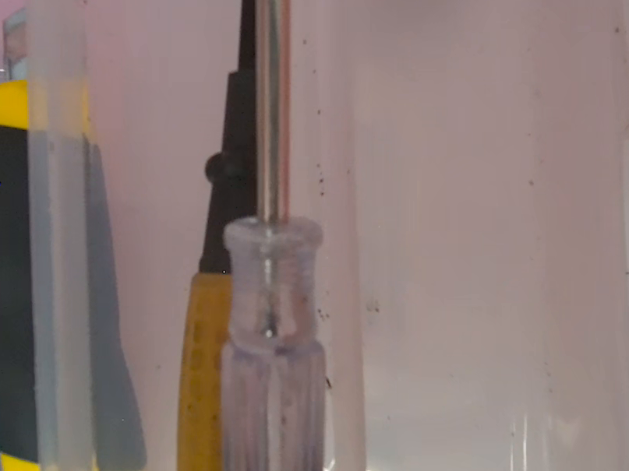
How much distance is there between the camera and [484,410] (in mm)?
281

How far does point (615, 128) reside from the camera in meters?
0.300

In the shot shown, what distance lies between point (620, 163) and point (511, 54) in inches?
3.26

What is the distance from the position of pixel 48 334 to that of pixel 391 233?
174 millimetres

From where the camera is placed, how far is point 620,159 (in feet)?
0.984

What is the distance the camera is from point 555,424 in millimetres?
290

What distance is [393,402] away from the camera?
0.886 ft

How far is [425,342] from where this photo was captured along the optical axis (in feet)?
0.899

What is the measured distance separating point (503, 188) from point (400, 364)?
0.102 meters

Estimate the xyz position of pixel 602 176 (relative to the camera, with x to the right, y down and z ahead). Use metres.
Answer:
(0.153, -0.030, 0.297)

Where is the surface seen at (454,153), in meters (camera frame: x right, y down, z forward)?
(0.071, -0.040, 0.279)

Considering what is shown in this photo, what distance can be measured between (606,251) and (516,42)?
0.116 meters

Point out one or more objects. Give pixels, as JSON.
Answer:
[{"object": "gripped screwdriver", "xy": [272, 374]}]

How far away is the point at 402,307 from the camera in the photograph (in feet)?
0.891

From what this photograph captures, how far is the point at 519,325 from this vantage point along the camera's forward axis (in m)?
0.286
